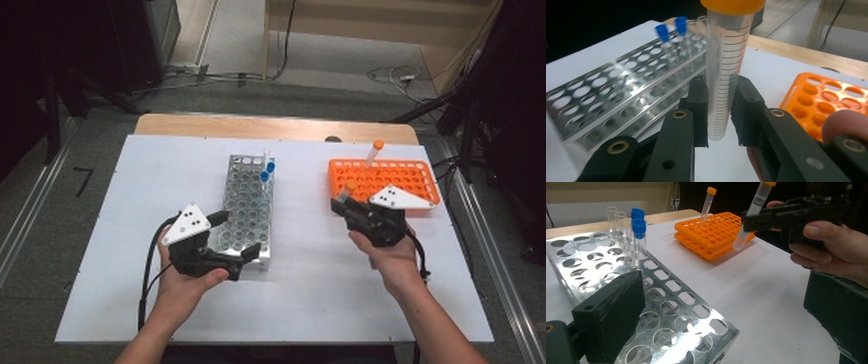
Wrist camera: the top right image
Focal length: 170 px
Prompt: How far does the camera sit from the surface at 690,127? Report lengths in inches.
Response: 2.5 inches

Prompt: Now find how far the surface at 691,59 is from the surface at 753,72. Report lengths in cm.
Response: 13.7 centimetres

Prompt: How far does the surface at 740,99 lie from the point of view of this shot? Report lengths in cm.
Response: 8.2 centimetres

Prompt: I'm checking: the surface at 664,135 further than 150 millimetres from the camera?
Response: No

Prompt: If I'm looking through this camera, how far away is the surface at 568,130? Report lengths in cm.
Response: 16.5 centimetres

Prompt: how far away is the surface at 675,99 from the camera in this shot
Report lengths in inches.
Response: 10.3 inches

